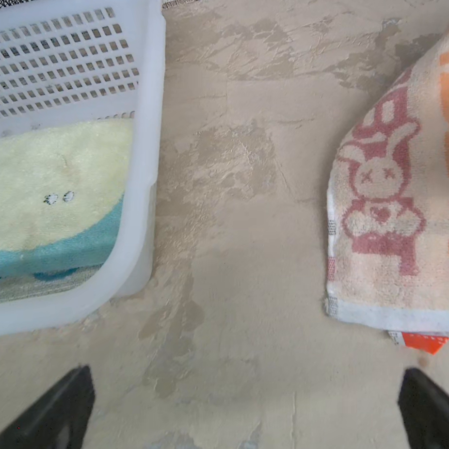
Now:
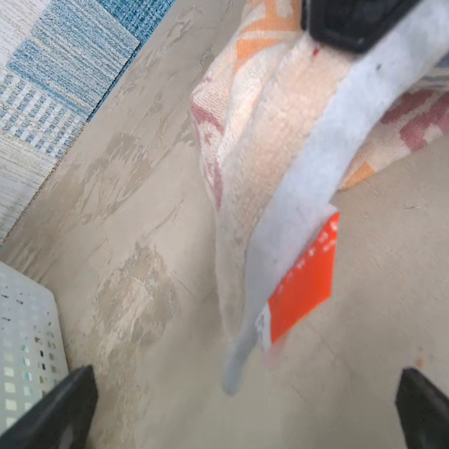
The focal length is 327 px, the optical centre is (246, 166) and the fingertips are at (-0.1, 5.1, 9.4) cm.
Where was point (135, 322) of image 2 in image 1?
[228, 174]
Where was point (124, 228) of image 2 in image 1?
[247, 100]
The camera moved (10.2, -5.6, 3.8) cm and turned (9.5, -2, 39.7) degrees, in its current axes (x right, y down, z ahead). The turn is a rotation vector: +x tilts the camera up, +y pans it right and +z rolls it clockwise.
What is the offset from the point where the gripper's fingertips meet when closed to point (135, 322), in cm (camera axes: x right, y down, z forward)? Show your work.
In image 1: (228, 174)
Lens distortion: small
Without the rotation = (228, 174) rotated by (-9.5, 2, -39.7) degrees = (266, 231)
Shift in x = 266 - 135 = 131 px
Pixels from centre = 266 - 246 = 20 px
Depth = (focal length * move right - pixels from centre * move ahead) / shift = (327 * 10.2 - 20 * 3.8) / 131 = (3335.4 - 76) / 131 = 3259.4 / 131 = 24.9 cm
Right of the camera ~ -8.5 cm
Down from the camera ~ 11.1 cm
Offset = (right, down, depth) - fingertips = (-8.5, 11.1, 24.9) - (-0.1, 5.1, 9.4) = (-8.4, 6.0, 15.5) cm
Between the fingers? no
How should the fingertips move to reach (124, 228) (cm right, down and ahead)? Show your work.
In image 1: (247, 100)
Lens distortion: small
Without the rotation = (247, 100) rotated by (-9.5, 2, -39.7) degrees = (234, 161)
Shift in x = 234 - 124 = 110 px
Pixels from centre = 234 - 246 = -12 px
Depth = (focal length * move right - pixels from centre * move ahead) / shift = (327 * 10.2 - (-12) * 3.8) / 110 = (3335.4 - (-45.6)) / 110 = 3381 / 110 = 30.7 cm
Right of the camera ~ -11.5 cm
Down from the camera ~ 5.4 cm
Offset = (right, down, depth) - fingertips = (-11.5, 5.4, 30.7) - (-0.1, 5.1, 9.4) = (-11.4, 0.3, 21.3) cm
Between the fingers? no
